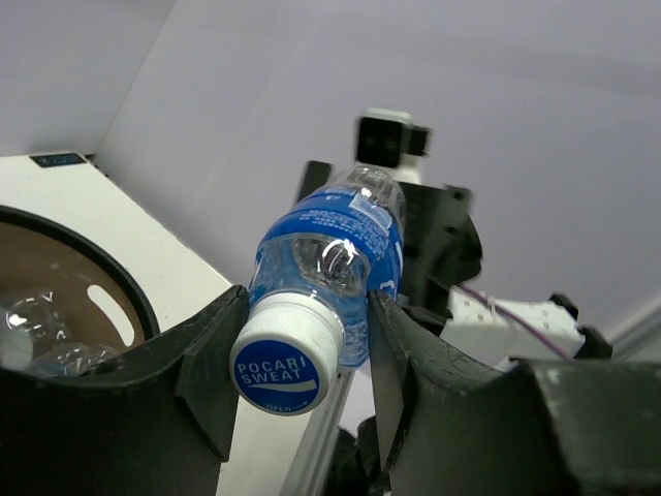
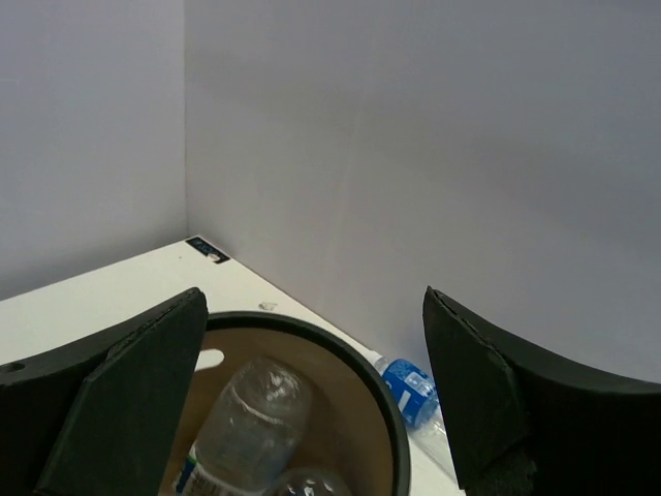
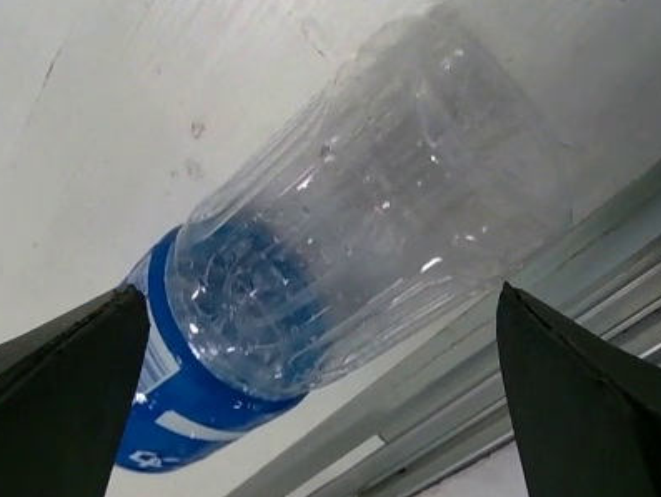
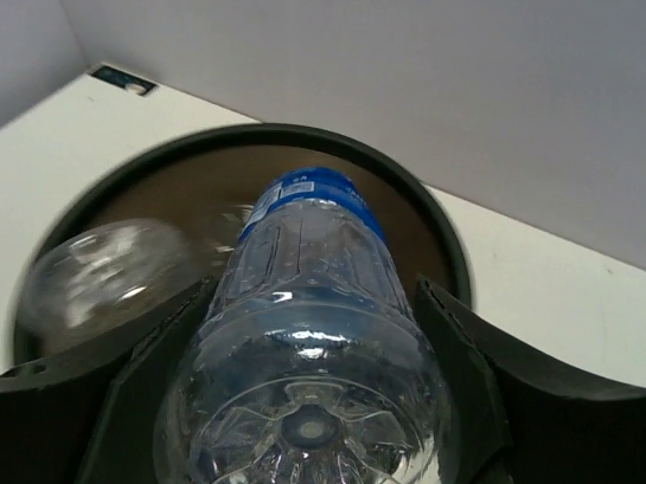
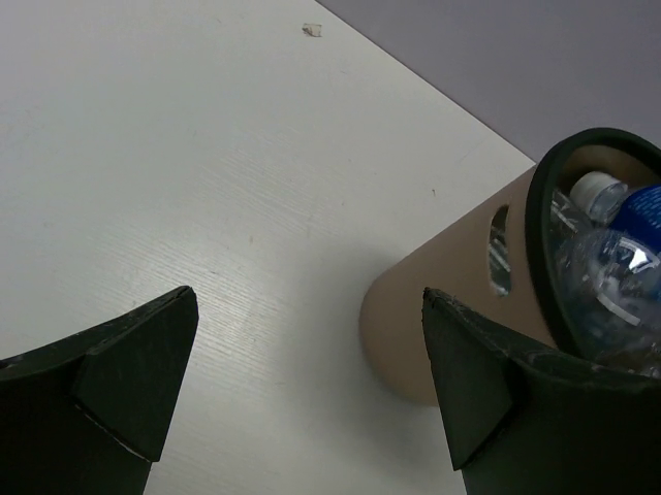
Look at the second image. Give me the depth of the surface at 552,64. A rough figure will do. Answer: Roughly 39 cm.
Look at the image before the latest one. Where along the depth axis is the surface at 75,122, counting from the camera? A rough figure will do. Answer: The surface at 75,122 sits about 64 cm away.
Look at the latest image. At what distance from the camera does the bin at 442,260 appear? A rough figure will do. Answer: Close to 31 cm.
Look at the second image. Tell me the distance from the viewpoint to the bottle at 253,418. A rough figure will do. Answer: Around 28 cm.
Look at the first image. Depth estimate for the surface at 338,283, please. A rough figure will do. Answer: About 14 cm.
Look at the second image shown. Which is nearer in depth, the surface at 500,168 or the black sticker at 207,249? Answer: Looks like the surface at 500,168.
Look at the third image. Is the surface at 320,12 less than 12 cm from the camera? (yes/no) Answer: No
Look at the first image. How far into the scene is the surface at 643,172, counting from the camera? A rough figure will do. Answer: The depth is 64 cm.
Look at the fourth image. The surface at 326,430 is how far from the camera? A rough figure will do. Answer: It's roughly 10 cm from the lens.
